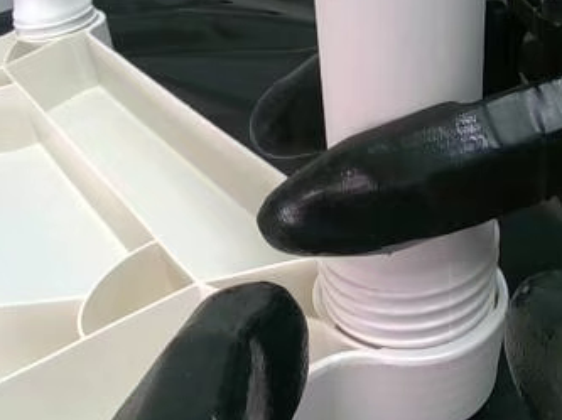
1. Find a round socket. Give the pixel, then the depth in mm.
(410, 363), 158 millimetres
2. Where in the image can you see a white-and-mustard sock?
White-and-mustard sock not found.
